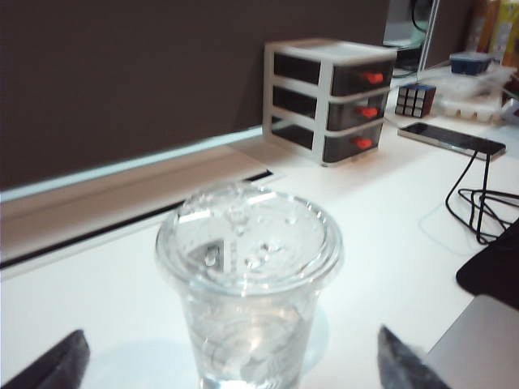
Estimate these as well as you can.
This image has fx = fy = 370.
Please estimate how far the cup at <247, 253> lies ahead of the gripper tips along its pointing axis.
7.5 cm

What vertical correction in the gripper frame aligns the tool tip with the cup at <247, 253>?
down: 3.0 cm

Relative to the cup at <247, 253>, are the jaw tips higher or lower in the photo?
lower

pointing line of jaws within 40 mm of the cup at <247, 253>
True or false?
true

